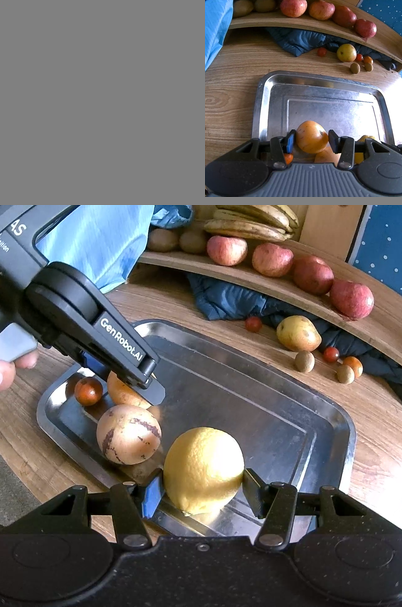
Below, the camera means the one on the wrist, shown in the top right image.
(1) If I'm looking through this camera, how far away is the point at (267, 62)?
[A] 473 mm
[B] 108 mm
[C] 51 mm
[D] 226 mm
Solution: [D] 226 mm
(2) How far off is the steel tray near (262, 103) from whoever took this picture?
[A] 251 mm
[B] 373 mm
[C] 169 mm
[D] 553 mm
Solution: [C] 169 mm
(3) How far does the point at (360, 101) lie from the point of view of this shot?
[A] 231 mm
[B] 380 mm
Solution: [A] 231 mm
